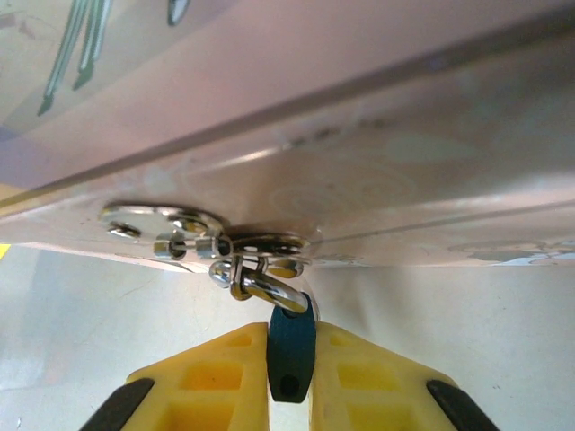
Q1. the padlock, width
A rough figure will do.
A1. 11 mm

Q2. Can u tell how long the padlock is
A rough figure will do.
A2. 19 mm

Q3. How much distance lies between the padlock seen at (x=290, y=355) and the silvery shackle seen at (x=269, y=291), point to point? A rough figure will do.
A3. 15 mm

